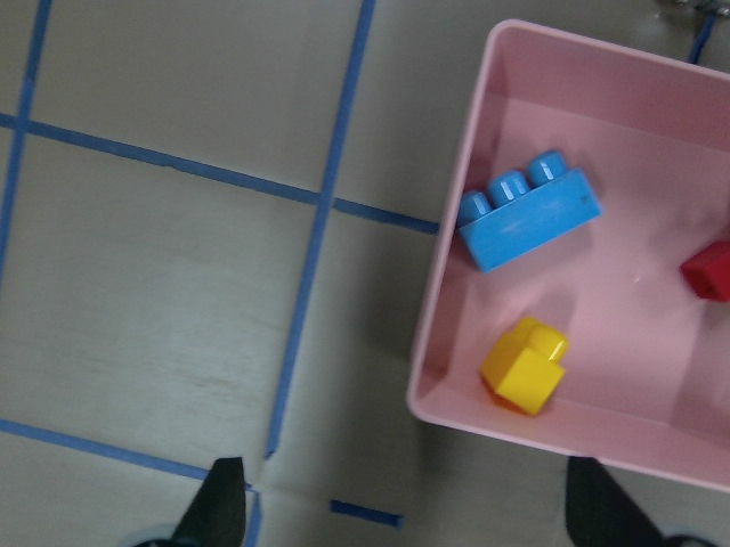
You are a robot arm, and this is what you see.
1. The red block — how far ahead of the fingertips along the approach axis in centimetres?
24
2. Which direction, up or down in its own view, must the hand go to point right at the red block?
up
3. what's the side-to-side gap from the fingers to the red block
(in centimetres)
23 right
